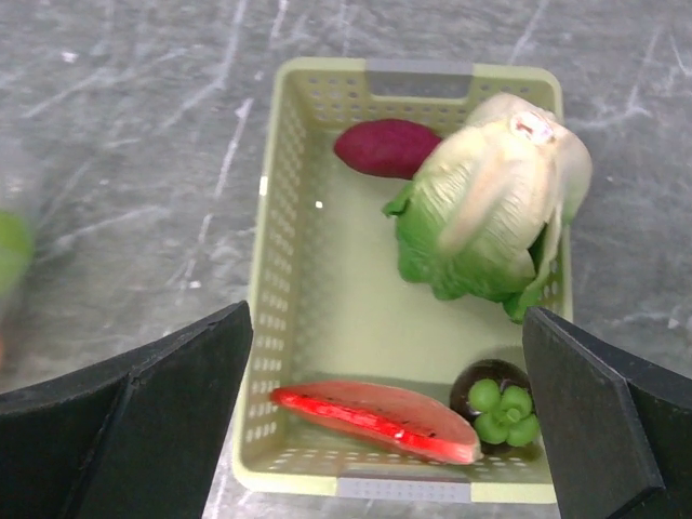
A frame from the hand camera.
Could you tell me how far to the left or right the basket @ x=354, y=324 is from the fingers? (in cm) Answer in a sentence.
The lateral shift required before the jaws line up with the basket @ x=354, y=324 is 3.6 cm left.
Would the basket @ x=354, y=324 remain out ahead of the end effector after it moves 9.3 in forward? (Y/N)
N
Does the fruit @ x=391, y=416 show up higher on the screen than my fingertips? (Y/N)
N.
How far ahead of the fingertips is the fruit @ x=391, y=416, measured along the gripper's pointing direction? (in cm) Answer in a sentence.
Depth-wise, along the approach, the fruit @ x=391, y=416 lies in front of the fingers by 3.8 cm.
